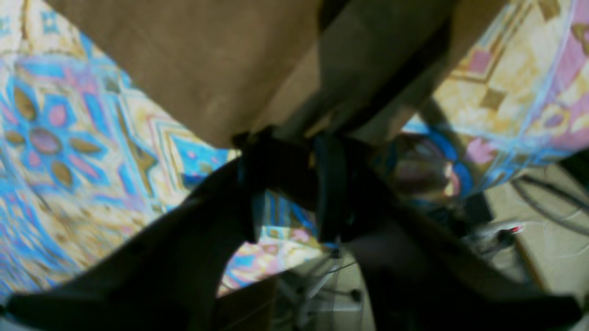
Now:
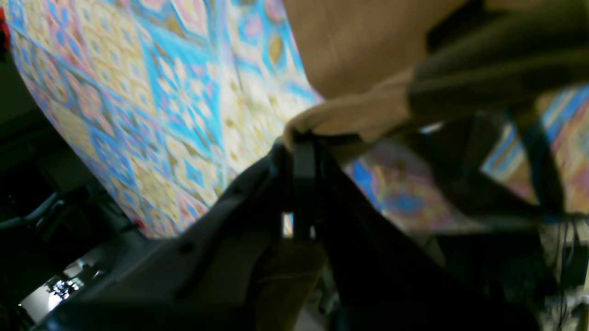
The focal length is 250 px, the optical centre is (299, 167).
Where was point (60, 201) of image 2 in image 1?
out of view
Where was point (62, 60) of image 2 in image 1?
out of view
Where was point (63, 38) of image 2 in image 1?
out of view
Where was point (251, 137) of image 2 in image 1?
[89, 245]
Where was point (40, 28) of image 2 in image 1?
out of view
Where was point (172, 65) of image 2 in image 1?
out of view
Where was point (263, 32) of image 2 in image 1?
[44, 162]
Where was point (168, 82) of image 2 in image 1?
out of view
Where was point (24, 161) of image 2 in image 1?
out of view
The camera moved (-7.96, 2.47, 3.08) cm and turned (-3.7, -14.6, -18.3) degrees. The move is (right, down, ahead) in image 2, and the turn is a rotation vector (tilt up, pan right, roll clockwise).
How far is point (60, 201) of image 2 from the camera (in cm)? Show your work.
In image 1: out of view, so can't triangulate
Depth by eye ≈ 247.3 cm
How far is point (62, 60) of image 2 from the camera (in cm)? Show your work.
In image 1: out of view, so can't triangulate
Depth by eye ≈ 29.9 cm
